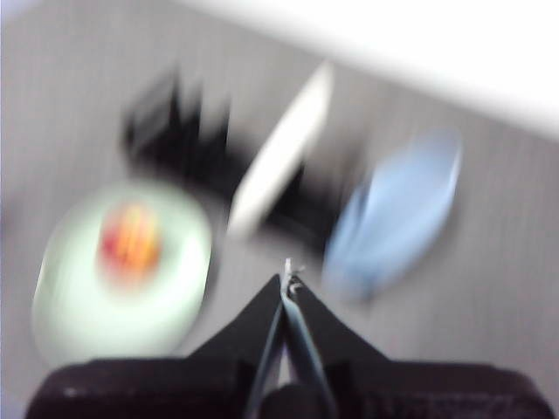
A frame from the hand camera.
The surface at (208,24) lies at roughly 822 mm from the camera.
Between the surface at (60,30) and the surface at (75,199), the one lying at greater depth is the surface at (60,30).
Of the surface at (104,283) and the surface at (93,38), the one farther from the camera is the surface at (93,38).
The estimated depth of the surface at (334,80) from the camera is 752 mm.
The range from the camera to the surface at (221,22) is 829 mm.
